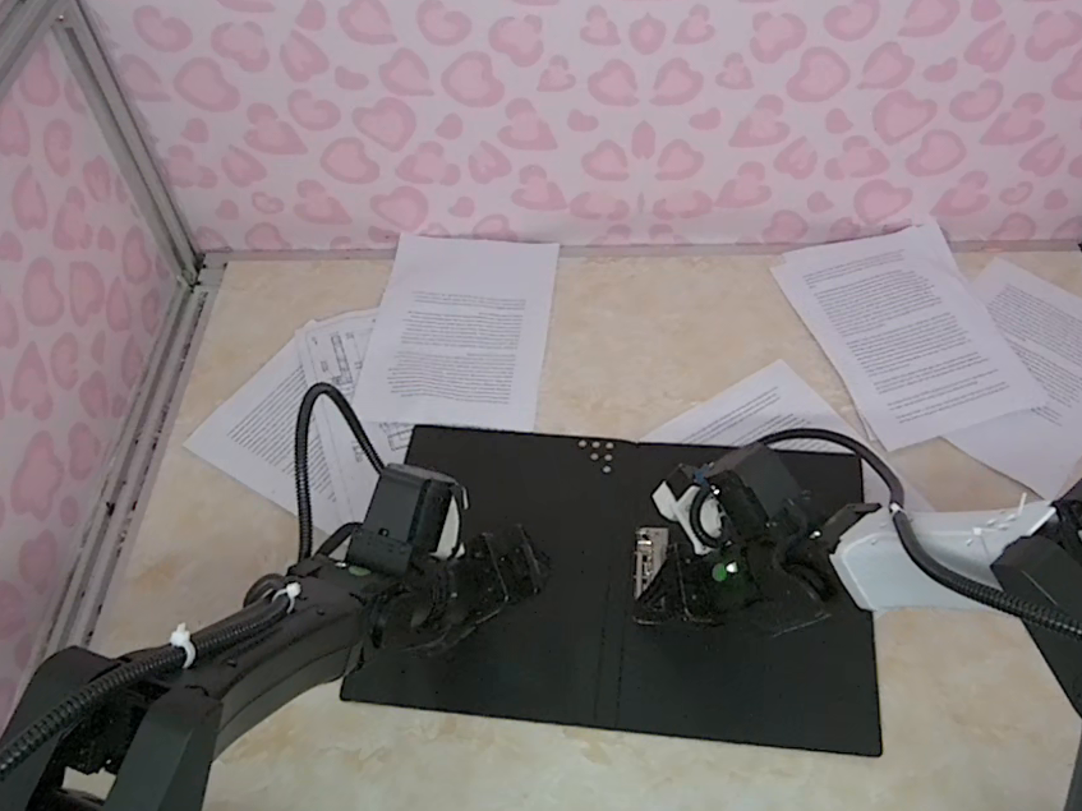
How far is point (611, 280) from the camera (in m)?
1.211
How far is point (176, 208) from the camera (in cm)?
120.5
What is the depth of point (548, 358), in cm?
112.7
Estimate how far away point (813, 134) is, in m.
1.135
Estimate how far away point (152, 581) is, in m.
0.957
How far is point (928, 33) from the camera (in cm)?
103.3
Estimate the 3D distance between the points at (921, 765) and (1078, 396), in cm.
47.7
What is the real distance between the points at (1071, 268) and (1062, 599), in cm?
83.5
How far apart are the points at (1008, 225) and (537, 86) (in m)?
0.642
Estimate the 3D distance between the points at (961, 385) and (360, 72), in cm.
76.6
